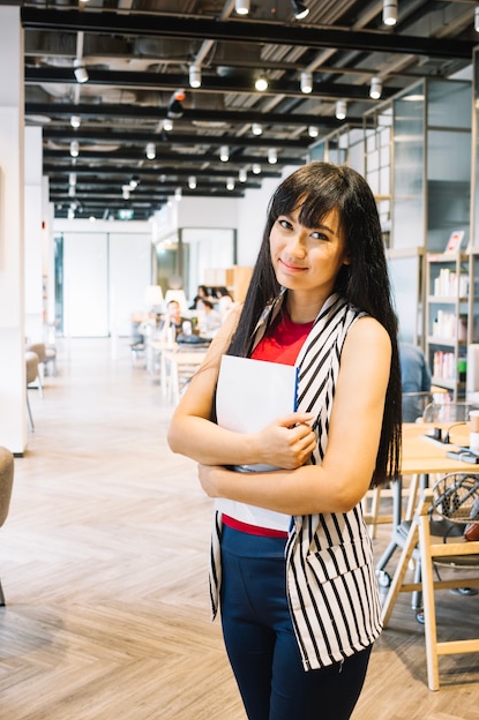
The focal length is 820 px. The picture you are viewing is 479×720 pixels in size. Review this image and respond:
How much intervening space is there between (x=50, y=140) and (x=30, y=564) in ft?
39.4

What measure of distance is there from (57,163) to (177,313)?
6.48 m

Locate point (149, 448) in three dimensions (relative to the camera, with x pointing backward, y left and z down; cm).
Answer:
(-807, 89, 87)

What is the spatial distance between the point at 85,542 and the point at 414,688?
2.43 meters

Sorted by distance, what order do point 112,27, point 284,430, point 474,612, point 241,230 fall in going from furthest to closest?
1. point 241,230
2. point 112,27
3. point 474,612
4. point 284,430

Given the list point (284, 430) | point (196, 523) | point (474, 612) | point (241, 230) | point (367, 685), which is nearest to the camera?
point (284, 430)

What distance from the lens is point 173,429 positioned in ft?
5.26

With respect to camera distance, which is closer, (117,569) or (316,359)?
(316,359)

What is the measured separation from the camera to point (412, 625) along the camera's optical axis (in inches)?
148

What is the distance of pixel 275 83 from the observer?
34.7ft

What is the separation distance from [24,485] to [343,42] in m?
5.34

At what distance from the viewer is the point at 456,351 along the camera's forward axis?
29.7 ft

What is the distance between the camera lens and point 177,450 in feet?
5.37

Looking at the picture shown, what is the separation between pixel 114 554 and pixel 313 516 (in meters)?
3.54

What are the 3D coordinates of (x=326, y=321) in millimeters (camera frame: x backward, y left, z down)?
(-1510, -160, -71)

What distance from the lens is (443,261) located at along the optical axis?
31.3ft

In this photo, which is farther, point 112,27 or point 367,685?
point 112,27

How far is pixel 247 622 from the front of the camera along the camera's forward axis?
1.55 metres

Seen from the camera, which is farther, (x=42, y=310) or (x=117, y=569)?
(x=42, y=310)

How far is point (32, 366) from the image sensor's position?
27.4 feet

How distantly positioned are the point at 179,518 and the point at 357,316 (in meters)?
4.29

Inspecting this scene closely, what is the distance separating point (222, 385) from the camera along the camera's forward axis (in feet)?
5.03

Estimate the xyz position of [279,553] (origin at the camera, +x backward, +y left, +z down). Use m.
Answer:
(-1.45, -0.07, 0.34)
